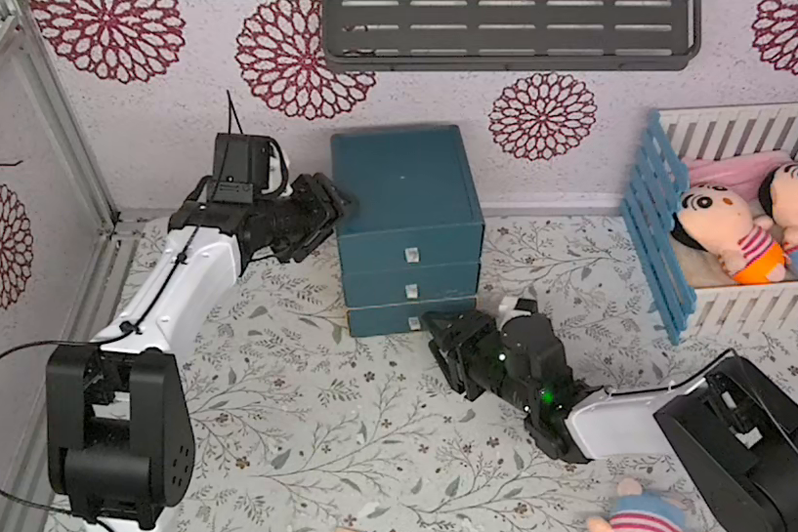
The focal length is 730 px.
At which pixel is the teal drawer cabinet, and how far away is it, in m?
(413, 239), 0.939 m
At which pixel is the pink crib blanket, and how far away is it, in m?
(746, 171), 1.140 m
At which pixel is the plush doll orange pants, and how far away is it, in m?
(766, 266), 1.036 m
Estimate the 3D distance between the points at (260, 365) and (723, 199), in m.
0.711
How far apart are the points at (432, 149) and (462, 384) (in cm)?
33.4
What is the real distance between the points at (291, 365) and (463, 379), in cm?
28.7
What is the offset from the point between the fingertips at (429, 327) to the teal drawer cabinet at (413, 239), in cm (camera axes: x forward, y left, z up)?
-2.8, 2.1, 11.5
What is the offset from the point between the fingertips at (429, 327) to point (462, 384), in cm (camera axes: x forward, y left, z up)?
-6.5, -4.0, -6.6
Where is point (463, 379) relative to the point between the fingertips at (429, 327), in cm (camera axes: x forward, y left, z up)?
-7.3, -4.1, -5.9
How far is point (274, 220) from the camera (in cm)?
81.0
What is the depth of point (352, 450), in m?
0.964
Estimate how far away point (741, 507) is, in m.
0.542
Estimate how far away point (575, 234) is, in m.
1.216
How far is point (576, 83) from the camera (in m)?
1.112
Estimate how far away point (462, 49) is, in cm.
96.0
